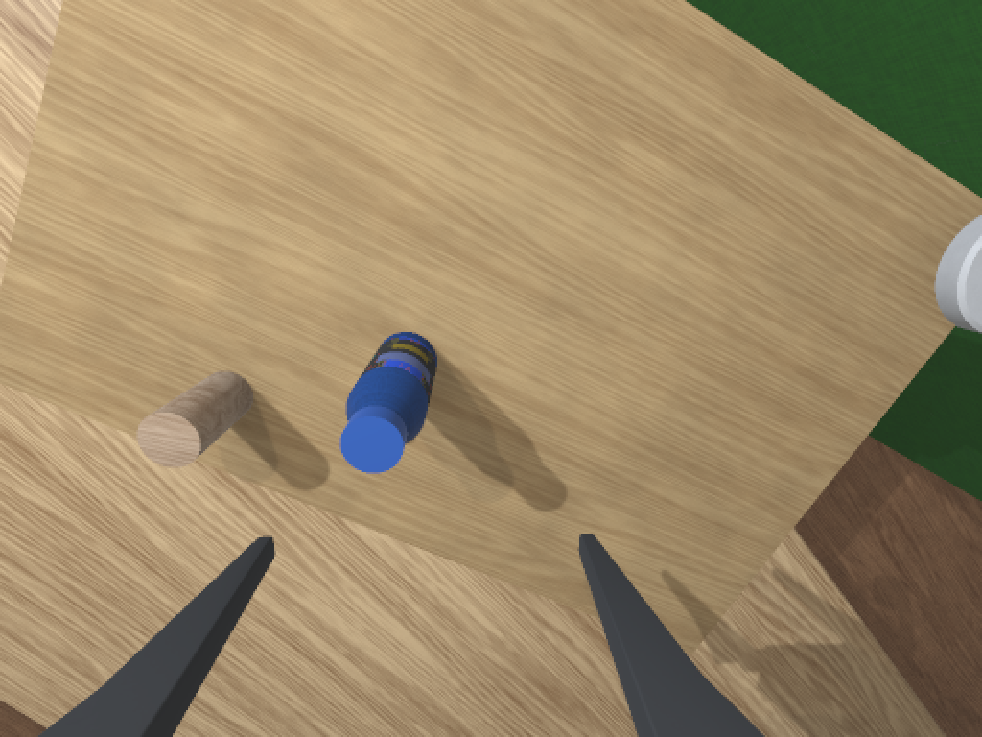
offset fingertips→the point at (29, 64), gripper frame, all three axes
Measured from the fingertips in the gripper frame, the point at (29, 64) lies 25.0 centimeters left, 16.7 centimeters up and 23.9 centimeters forward.

how should the end effector move to reach the point at (413, 246), relative to itself
Seen from the gripper's frame, the fingertips reach the point at (413, 246) by moving 2.7 centimeters left, 6.1 centimeters up and 24.0 centimeters forward.

Is the cylinder sitting left or right of the fingertips?
In the photo, the cylinder is found to the left of the gripper.

